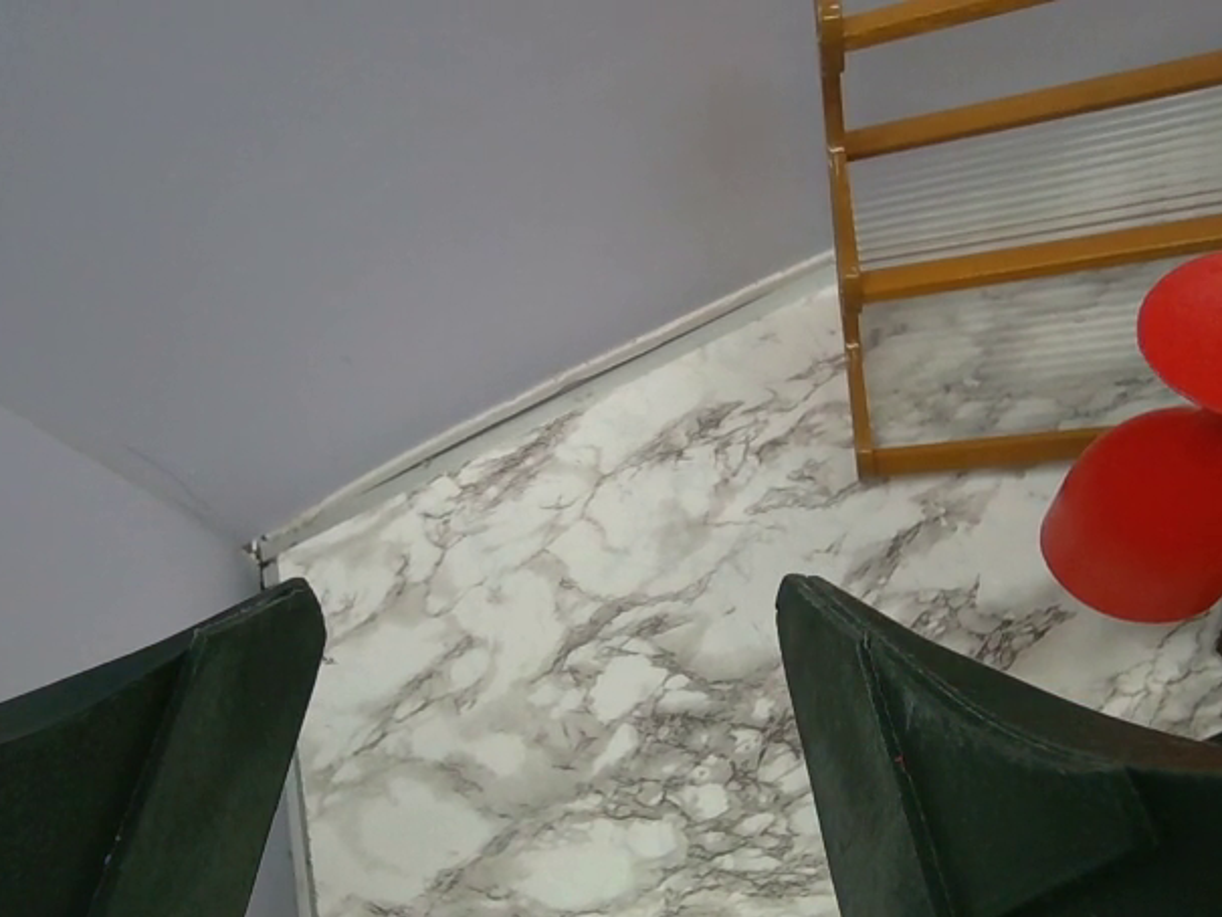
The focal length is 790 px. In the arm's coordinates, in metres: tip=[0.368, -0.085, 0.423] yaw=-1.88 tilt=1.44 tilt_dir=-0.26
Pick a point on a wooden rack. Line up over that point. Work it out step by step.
Wooden rack: at (843, 31)
Where the gripper would land: (785, 864)
Offset right in the image ~ 0.104 m
Offset up in the image ~ 0.317 m
Image right, in the arm's axes = (cos(yaw), sin(yaw)) = (cos(-1.88), sin(-1.88)) = (-0.304, -0.953)
Image up, in the arm's axes = (-sin(yaw), cos(yaw)) = (0.953, -0.304)
Move = offset right * image right + offset up * image up = 0.104 * (-0.304, -0.953) + 0.317 * (0.953, -0.304) = (0.270, -0.195) m
Target = tip + move = (0.368, -0.085) + (0.270, -0.195) = (0.638, -0.280) m
Length of the move = sqrt(0.270**2 + (-0.195)**2) = 0.333 m
Lined up before the move (within 0.02 m)? 0.333 >= 0.02, so no
